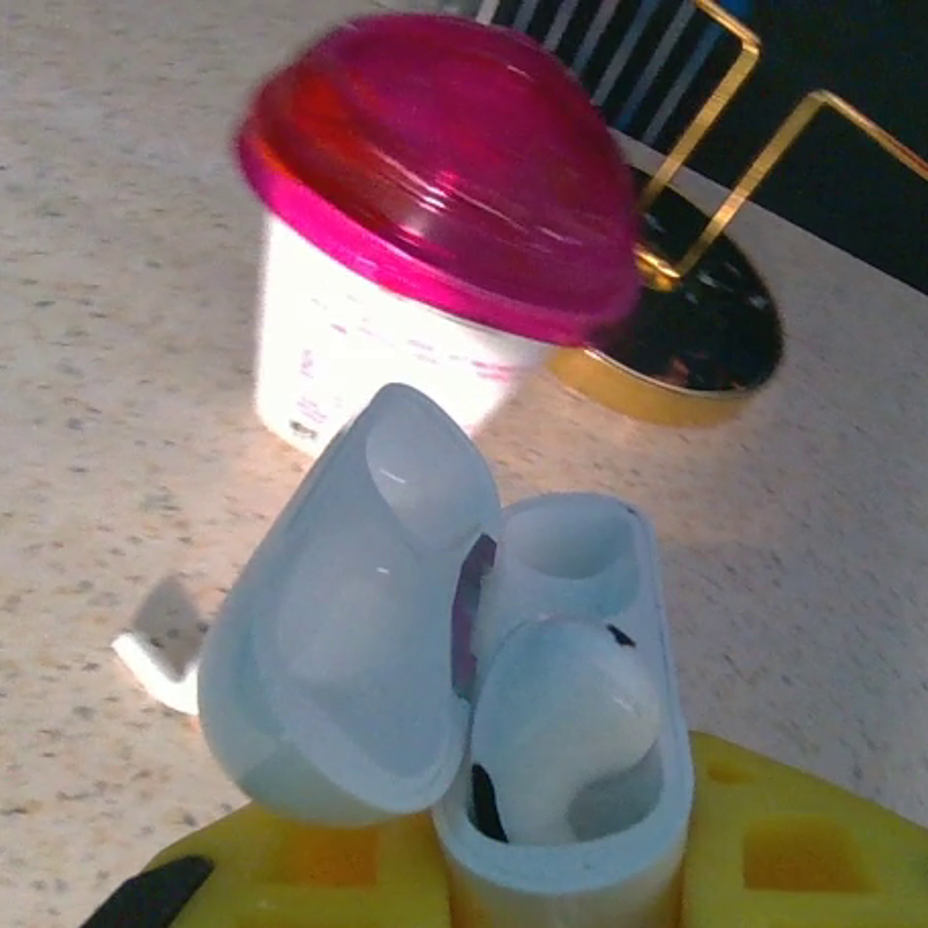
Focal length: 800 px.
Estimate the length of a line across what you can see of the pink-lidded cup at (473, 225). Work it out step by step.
Physical size ≈ 8.9 cm
Edge pixels: (265, 241), (635, 214)
Size in pixels = √((635 - 265)² + (241 - 214)²) = 371 px
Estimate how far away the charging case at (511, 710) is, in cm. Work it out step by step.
Physical size ≈ 3.9 cm
Edge pixels: (264, 541), (687, 831)
Size in pixels = √((687 - 264)² + (831 - 541)²) = 513 px
Depth = focal length · physical size / size in pixels = 800 · 3.9 / 513 = 6.1 cm
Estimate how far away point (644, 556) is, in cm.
9.1
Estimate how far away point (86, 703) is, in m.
0.183
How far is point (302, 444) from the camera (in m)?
0.239
